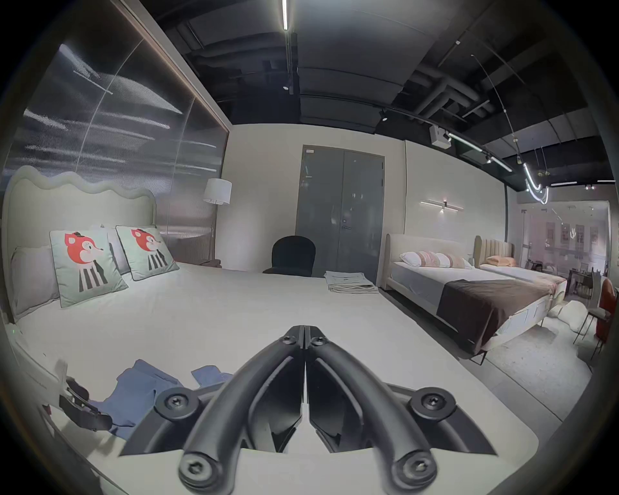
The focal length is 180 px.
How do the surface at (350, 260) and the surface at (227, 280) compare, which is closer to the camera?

The surface at (227, 280)

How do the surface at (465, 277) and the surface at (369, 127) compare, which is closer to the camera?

The surface at (465, 277)

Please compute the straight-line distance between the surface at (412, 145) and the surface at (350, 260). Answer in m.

~2.51 m

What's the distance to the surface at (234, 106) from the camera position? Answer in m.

~2.63 m

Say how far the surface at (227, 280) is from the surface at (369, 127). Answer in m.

~3.16 m

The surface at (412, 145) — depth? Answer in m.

~2.77 m

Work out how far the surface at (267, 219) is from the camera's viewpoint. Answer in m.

~2.82 m

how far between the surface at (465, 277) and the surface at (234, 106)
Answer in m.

~4.55 m

